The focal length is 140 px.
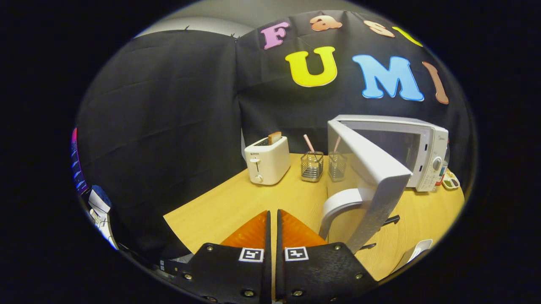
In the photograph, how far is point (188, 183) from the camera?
2.300 ft

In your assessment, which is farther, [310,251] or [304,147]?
[304,147]

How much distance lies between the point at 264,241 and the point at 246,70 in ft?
3.446

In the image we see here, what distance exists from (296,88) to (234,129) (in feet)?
1.677

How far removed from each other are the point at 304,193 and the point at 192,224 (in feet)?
1.223

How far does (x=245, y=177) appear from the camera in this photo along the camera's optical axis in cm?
60.7

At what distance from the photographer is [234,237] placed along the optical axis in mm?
84

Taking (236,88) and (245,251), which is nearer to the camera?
(245,251)

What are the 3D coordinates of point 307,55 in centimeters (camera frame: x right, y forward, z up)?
(18.8, 56.3, 66.9)

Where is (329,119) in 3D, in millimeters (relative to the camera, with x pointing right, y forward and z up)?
(290, 661, 227)

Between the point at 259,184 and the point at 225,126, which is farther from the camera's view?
the point at 225,126

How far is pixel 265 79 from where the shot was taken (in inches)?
29.54

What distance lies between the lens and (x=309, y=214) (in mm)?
325

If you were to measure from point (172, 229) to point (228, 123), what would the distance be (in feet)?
2.545

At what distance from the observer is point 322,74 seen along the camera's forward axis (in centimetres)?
57.8

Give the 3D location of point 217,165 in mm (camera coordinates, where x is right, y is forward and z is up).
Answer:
(-370, 852, -62)

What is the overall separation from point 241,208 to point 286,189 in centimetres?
16.9

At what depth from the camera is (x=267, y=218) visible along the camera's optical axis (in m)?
0.118

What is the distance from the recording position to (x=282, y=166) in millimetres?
550

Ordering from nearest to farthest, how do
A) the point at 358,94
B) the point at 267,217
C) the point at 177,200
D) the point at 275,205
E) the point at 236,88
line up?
the point at 267,217 < the point at 275,205 < the point at 358,94 < the point at 177,200 < the point at 236,88

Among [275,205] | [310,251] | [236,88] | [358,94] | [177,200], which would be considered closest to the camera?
[310,251]

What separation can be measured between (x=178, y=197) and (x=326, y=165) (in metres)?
0.840

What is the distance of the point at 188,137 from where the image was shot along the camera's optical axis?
2.182 feet
